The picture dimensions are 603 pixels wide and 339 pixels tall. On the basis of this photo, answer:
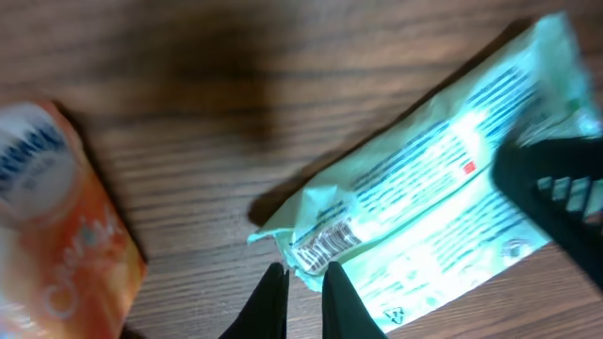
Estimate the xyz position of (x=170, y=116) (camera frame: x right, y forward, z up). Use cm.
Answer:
(-4.6, 10.7, 1.9)

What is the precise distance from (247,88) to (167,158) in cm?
4.0

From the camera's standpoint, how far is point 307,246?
11.9 cm

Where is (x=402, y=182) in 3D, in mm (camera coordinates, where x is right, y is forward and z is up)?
(36, 110, -4)

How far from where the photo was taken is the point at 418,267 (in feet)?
0.404

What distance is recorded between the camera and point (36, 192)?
79 mm

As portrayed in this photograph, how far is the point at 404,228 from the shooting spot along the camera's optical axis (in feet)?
0.386

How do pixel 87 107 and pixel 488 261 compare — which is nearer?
pixel 87 107

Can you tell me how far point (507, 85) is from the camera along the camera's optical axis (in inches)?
4.11

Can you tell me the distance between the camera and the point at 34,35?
0.091 meters

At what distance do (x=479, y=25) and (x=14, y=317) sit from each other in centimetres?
16.1

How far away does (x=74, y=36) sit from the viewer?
9.3 cm

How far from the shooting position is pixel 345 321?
6.0cm

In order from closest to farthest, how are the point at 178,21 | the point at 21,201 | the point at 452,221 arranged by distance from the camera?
1. the point at 21,201
2. the point at 178,21
3. the point at 452,221

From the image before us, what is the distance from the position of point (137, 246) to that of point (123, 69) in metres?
0.072

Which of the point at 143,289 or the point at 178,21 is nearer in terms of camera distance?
the point at 178,21

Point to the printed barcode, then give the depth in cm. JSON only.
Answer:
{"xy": [324, 242], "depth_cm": 11.7}

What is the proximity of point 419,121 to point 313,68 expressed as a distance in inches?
1.67
